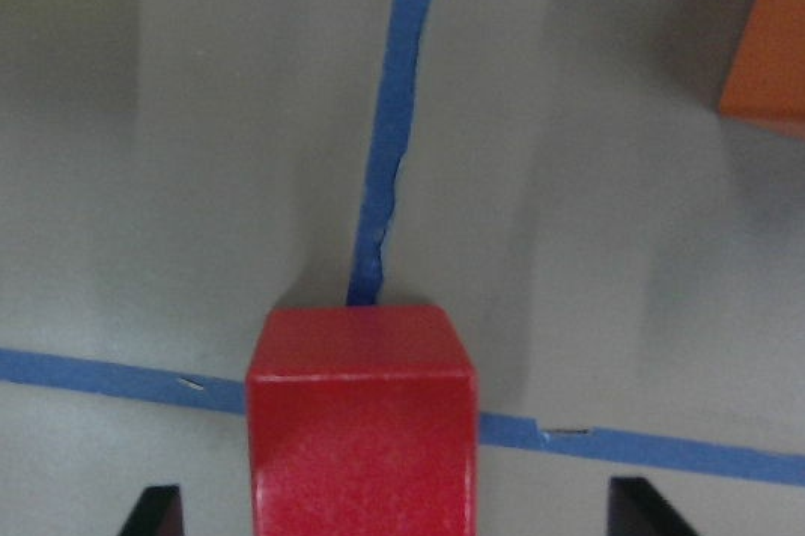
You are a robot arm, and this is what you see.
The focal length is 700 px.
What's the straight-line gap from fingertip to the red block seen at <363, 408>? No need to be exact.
0.03 metres
